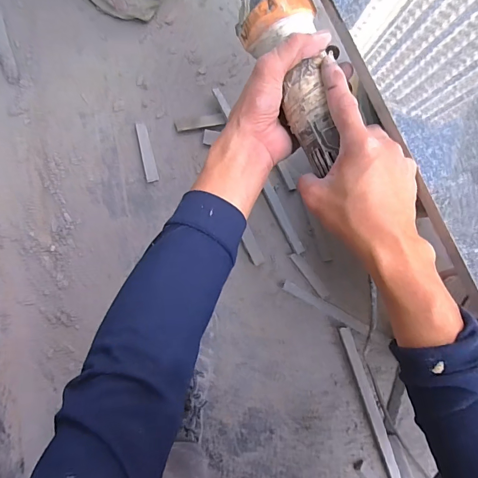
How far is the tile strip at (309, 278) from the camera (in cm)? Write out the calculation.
Endpoints: (292, 253), (327, 297)
Physical size ~ 10.1 cm
Apparent size = sqrt((327 - 292)**2 + (297 - 253)**2) = 56 px
Focal length ~ 370 px
Depth = focal length * physical size / apparent size = 370 * 10.1 / 56 = 66.7 cm
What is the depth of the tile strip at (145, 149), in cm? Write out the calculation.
Endpoints: (140, 123), (153, 182)
Physical size ~ 10.5 cm
Apparent size = sqrt((153 - 140)**2 + (182 - 123)**2) = 60 px
Depth = focal length * physical size / apparent size = 370 * 10.5 / 60 = 64.8 cm
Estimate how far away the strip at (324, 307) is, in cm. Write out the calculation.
Endpoints: (282, 284), (367, 331)
Physical size ~ 17.4 cm
Apparent size = sqrt((367 - 282)**2 + (331 - 284)**2) = 97 px
Depth = focal length * physical size / apparent size = 370 * 17.4 / 97 = 66.4 cm
